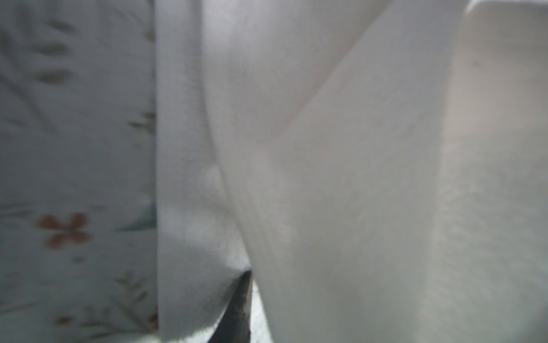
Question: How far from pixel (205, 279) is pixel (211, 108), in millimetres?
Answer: 69 mm

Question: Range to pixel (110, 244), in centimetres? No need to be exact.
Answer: 7 cm

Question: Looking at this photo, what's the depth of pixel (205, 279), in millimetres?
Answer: 87 mm

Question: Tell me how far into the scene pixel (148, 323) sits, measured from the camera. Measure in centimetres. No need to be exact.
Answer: 8 cm

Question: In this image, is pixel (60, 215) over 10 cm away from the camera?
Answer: No

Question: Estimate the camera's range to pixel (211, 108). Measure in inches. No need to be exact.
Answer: 3 in

